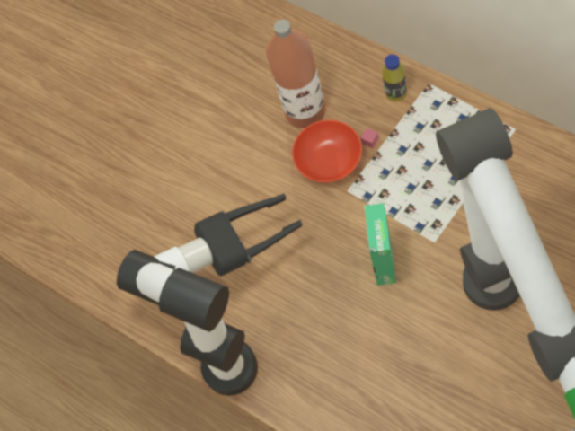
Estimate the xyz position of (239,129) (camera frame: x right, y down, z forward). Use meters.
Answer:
(-0.102, -0.182, 2.350)

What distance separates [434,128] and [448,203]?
6.78 inches

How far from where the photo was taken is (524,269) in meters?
1.765

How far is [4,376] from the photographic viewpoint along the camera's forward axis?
3016 mm

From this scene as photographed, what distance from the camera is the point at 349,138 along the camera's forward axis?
227.7 centimetres

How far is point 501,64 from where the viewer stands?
8.558 feet

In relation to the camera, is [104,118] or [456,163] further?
[104,118]

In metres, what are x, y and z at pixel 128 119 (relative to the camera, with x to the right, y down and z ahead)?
(-0.344, -0.207, 2.403)

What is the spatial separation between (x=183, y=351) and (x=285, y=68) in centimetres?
57.2

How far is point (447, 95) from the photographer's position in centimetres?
230.6

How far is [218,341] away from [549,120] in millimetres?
1177

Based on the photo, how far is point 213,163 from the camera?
232.5 centimetres

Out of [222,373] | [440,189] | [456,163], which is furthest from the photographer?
[440,189]

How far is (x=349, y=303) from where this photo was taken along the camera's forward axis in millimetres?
2148

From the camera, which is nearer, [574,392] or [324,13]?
[574,392]

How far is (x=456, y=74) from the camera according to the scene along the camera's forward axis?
2.778 meters

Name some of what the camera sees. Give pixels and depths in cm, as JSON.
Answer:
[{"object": "bowl", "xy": [327, 151], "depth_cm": 229.1}, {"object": "bottle", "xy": [394, 78], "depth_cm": 224.0}]

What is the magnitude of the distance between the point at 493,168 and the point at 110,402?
1541mm
